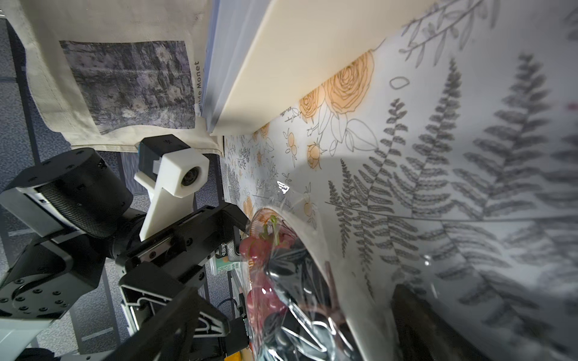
Prompt: Could you work out how far sideways the hand needs to shift to line up with the beige cloth bag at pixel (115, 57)?
Response: From here, 29.2 centimeters left.

Prompt: Do the fingers need to come up or go down in the wrist cam's view to aim at the beige cloth bag?
Response: The gripper should go up.

Prompt: What forward distance along the approach axis separates the fingertips from the beige cloth bag?
Response: Around 31.5 centimeters to go.

